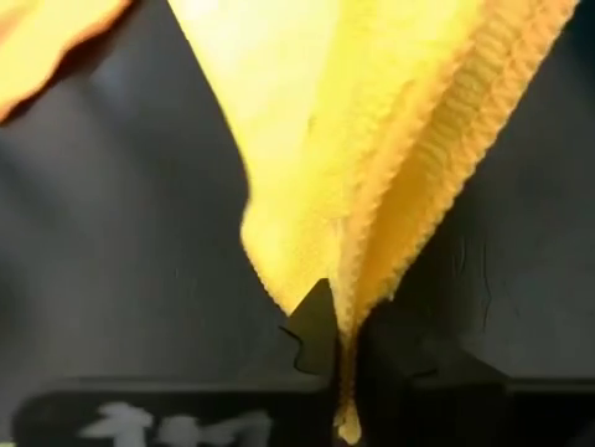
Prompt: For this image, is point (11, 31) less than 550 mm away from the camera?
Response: yep

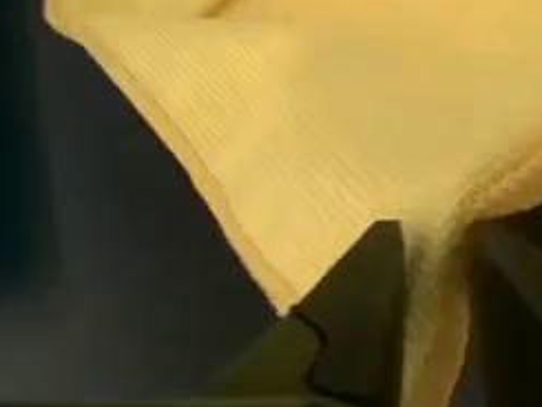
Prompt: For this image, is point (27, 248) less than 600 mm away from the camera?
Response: yep

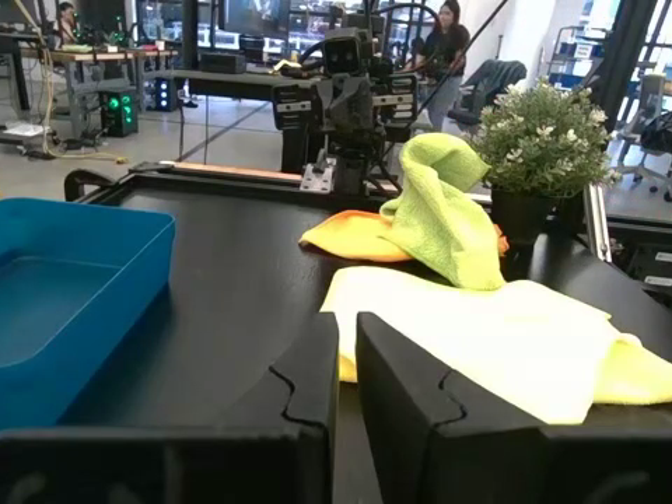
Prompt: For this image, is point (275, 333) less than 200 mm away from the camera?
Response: nope

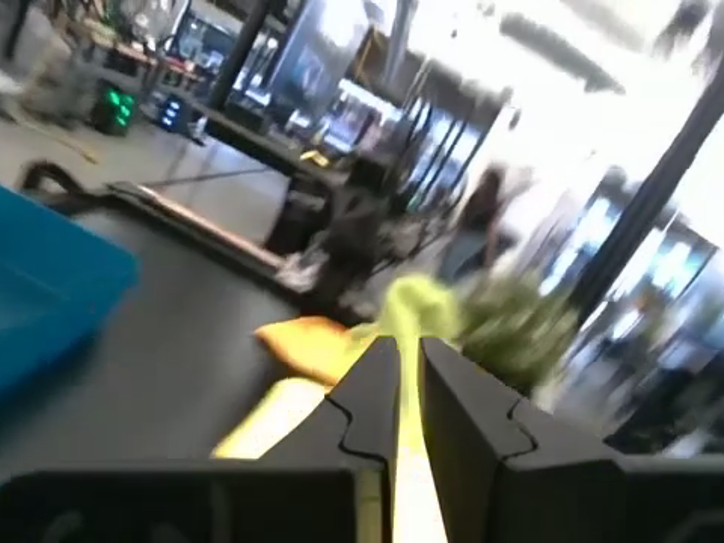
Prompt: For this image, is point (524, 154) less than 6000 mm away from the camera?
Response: yep

